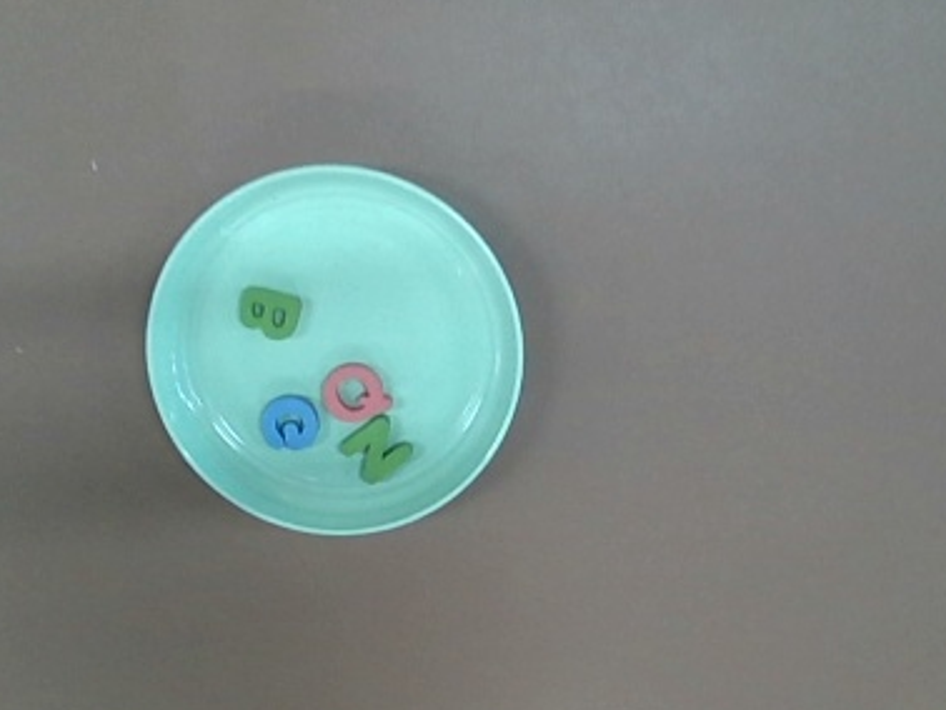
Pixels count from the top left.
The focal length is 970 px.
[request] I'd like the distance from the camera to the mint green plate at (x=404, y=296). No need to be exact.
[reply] 0.52 m
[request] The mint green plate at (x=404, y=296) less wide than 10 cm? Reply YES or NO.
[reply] NO
